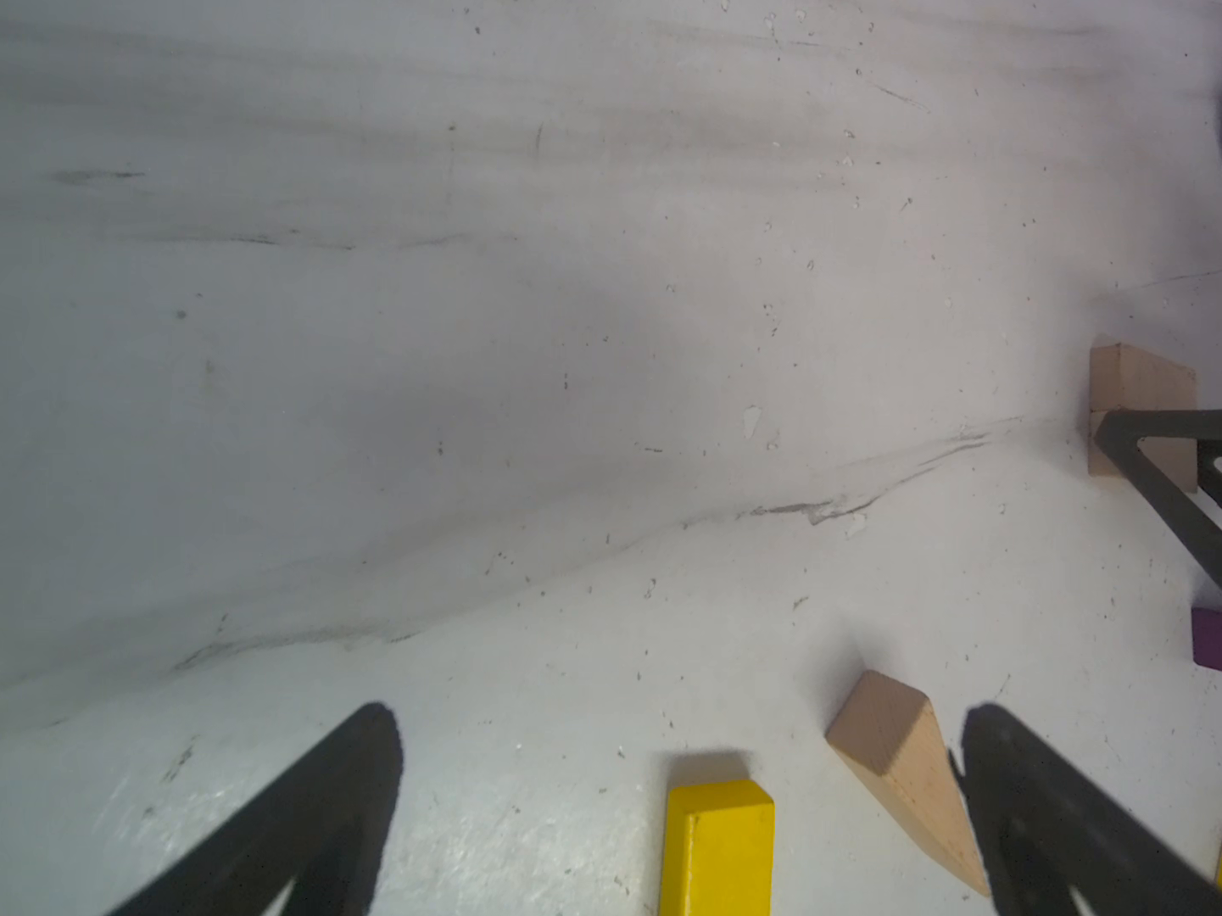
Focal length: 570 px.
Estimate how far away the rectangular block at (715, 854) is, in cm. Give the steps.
Physical size ≈ 3.1 cm
Opposite edges: (664, 852), (772, 858)
Size in the image = √((772 - 664)² + (858 - 852)²) = 108 px
Depth = focal length × physical size / size in the image = 570 × 3.1 / 108 = 16.4 cm
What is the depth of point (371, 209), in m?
0.152
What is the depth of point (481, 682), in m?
0.153
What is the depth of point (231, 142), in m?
0.142
